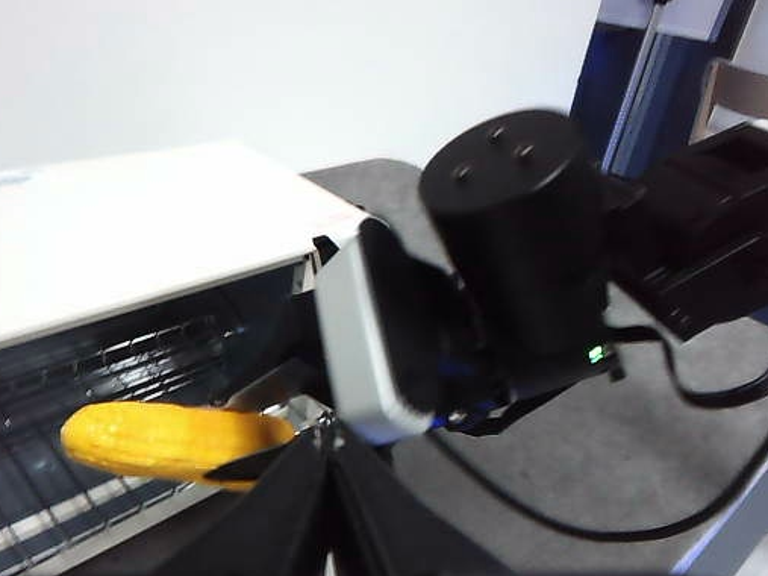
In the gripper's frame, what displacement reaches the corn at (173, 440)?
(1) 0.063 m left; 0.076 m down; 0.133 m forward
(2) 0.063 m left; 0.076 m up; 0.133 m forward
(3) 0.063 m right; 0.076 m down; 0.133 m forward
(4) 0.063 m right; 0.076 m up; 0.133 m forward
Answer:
1
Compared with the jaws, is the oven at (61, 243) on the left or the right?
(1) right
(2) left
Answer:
2
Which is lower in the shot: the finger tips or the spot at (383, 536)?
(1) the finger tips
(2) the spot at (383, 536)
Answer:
2
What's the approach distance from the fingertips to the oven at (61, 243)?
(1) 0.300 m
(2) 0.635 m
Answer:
1
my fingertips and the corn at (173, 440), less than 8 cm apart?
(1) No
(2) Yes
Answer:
1
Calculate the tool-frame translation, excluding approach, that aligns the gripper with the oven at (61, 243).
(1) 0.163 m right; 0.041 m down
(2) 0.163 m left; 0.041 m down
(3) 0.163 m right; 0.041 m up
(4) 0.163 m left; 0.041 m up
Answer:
2
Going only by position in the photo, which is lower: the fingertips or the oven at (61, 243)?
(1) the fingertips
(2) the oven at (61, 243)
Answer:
1
